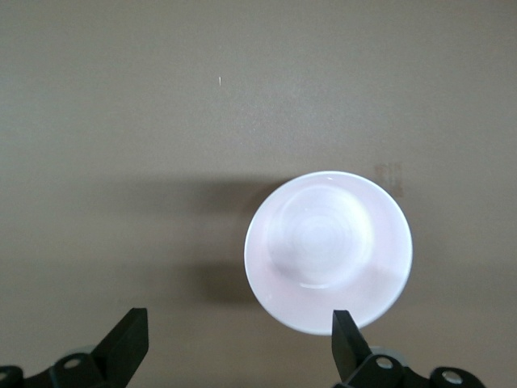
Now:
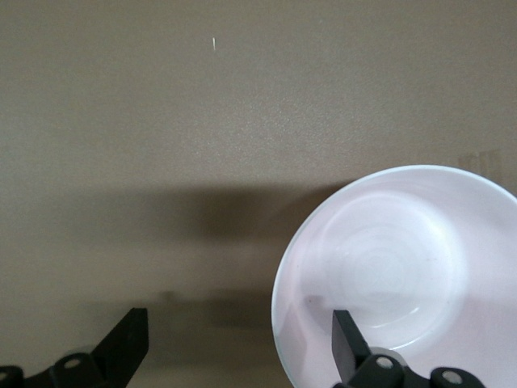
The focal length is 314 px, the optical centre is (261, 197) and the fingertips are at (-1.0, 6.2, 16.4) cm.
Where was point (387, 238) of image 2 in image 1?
[324, 214]
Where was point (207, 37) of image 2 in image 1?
[215, 76]
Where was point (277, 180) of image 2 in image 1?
[256, 172]
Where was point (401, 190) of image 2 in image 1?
[335, 184]
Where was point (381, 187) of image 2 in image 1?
[322, 182]
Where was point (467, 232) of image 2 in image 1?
[374, 216]
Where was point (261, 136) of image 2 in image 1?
[247, 143]
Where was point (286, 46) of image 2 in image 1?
[267, 85]
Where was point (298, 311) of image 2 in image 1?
[265, 260]
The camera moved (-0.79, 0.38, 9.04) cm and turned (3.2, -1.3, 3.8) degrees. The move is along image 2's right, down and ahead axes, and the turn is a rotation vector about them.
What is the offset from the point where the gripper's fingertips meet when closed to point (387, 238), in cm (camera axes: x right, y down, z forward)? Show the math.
Match in image 1: (324, 214)
Lens distortion: small
With the camera's turn undone = (324, 214) rotated by (-3.2, 1.3, -3.8) degrees = (333, 227)
Shift in x = 333 - 387 = -54 px
Pixels from centre = 333 - 261 = 72 px
Depth = (focal length * move right - pixels from centre * move ahead) / shift = (314 * (-0.79) - 72 * 9.04) / (-54) = (-248.06 - 650.88) / (-54) = -898.94 / (-54) = 16.6 cm
Right of the camera = (x - centre x) * depth / focal length = (387 - 261) * 16.6 / 314 = 6.7 cm
Down from the camera = (y - centre y) * depth / focal length = (238 - 197) * 16.6 / 314 = 2.2 cm
Offset = (right, down, depth) - fingertips = (6.7, 2.2, 16.6) - (-1.0, 6.2, 16.4) = (7.7, -4.0, 0.2) cm
Between the fingers? no
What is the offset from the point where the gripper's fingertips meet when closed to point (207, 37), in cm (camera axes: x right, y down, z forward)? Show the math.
Match in image 1: (215, 76)
Lens distortion: small
With the camera's turn undone = (215, 76) rotated by (-3.2, 1.3, -3.8) degrees = (216, 99)
Shift in y = 99 - 37 = 62 px
Pixels from centre = 99 - 197 = -98 px
Depth = (focal length * move down - pixels from centre * move ahead) / shift = (314 * 0.38 - (-98) * 9.04) / 62 = (119.32 - (-885.92)) / 62 = 1005.24 / 62 = 16.2 cm
Right of the camera = (x - centre x) * depth / focal length = (207 - 261) * 16.2 / 314 = -2.8 cm
Down from the camera = (y - centre y) * depth / focal length = (37 - 197) * 16.2 / 314 = -8.3 cm
Offset = (right, down, depth) - fingertips = (-2.8, -8.3, 16.2) - (-1.0, 6.2, 16.4) = (-1.8, -14.5, -0.2) cm
Between the fingers? no
